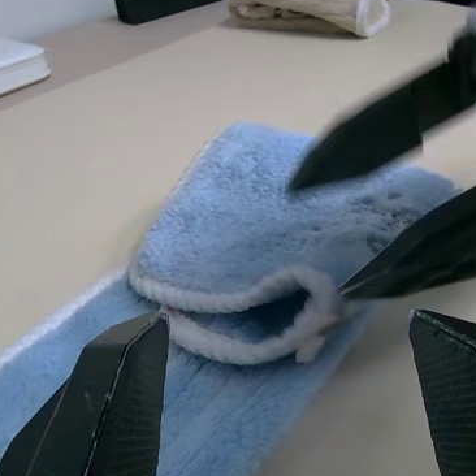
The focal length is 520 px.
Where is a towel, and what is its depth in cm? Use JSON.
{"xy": [317, 1], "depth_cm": 49.3}
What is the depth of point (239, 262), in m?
0.21
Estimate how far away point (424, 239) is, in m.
0.14
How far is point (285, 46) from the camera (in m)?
0.50
